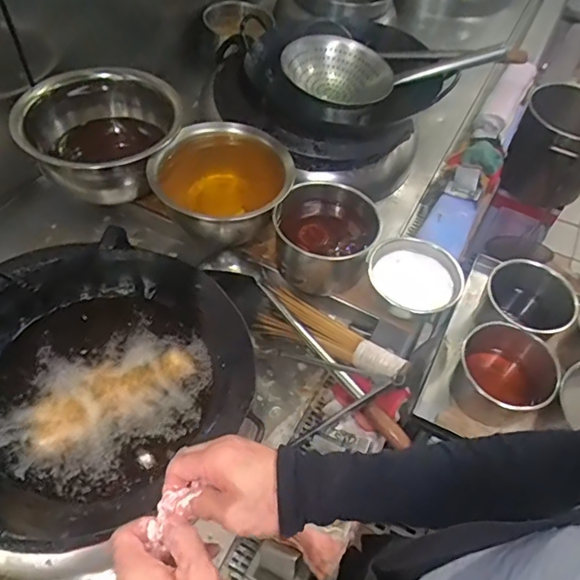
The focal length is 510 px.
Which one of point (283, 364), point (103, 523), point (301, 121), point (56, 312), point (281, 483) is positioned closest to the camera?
point (281, 483)

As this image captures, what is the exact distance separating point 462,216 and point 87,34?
0.912 metres

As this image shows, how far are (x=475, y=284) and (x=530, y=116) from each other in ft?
2.583

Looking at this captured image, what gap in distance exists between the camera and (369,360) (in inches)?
32.73

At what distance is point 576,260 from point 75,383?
181.8 centimetres

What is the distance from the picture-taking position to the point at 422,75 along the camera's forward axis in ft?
3.732

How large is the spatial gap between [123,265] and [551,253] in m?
1.522

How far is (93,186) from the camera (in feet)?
3.269

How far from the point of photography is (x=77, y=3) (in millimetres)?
1096

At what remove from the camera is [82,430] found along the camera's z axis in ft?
2.414

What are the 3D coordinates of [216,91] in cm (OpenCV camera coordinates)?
(-17.0, -45.8, 118.0)

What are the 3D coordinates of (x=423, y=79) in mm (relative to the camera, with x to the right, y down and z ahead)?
(299, -471, 1136)

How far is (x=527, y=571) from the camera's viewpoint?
294mm

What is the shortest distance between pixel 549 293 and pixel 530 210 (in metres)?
0.908

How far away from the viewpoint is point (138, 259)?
84.5 centimetres

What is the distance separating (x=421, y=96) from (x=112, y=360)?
85.3 cm

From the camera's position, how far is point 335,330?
87.2 cm

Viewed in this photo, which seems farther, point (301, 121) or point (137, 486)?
point (301, 121)

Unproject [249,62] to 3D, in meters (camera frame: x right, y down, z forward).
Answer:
(-0.089, -0.494, 1.109)

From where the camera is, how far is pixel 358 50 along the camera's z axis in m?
1.214

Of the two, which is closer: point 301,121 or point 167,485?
point 167,485

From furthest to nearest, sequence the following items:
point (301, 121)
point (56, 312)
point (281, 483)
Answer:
point (301, 121)
point (56, 312)
point (281, 483)

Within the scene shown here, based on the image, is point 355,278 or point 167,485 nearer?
point 167,485
